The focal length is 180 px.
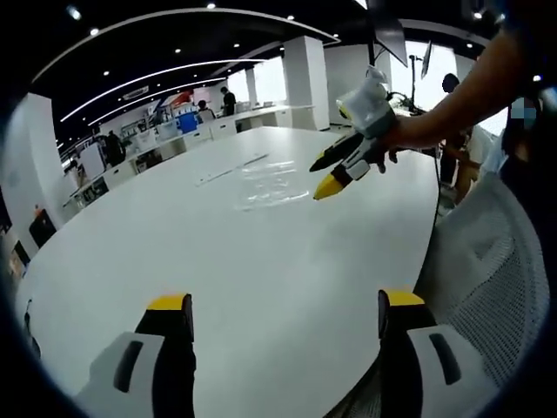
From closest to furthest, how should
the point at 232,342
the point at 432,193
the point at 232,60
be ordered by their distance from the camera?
the point at 232,342 < the point at 432,193 < the point at 232,60

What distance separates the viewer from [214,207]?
40.4cm

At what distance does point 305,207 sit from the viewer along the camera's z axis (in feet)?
1.199

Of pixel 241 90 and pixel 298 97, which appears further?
pixel 241 90

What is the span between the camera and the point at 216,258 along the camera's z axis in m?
0.276

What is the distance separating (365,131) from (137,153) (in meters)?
2.195

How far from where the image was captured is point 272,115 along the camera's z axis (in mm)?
2622

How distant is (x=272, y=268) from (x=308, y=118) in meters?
3.566

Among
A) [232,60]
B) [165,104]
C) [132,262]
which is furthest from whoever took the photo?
[165,104]

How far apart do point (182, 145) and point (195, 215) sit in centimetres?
205.8

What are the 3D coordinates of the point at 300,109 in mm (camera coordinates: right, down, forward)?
(307, -1895, 3062)

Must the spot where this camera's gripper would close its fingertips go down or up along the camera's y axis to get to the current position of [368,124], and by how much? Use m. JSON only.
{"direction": "up", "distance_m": 0.173}

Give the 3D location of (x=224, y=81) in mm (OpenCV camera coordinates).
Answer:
(-2006, -4346, 4843)

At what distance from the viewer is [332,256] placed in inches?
10.12

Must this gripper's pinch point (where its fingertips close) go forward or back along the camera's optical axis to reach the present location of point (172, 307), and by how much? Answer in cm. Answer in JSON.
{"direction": "back", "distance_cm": 5.0}

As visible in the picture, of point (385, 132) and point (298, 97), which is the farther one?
point (298, 97)

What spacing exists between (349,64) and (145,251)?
15.521 ft

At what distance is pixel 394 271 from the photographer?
0.216 metres

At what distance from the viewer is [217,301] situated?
0.690ft

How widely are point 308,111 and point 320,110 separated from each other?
1.148 ft

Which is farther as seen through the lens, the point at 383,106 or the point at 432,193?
the point at 432,193

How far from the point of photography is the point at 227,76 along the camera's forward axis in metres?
4.766

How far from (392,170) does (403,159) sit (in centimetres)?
14.4

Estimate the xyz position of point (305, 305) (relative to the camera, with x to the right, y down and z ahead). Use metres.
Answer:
(0.026, 0.111, 0.200)

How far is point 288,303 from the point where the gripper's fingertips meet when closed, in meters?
0.100

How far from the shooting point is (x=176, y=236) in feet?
1.082

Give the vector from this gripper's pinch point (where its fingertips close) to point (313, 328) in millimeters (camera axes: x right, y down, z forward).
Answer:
(35, 78, 49)
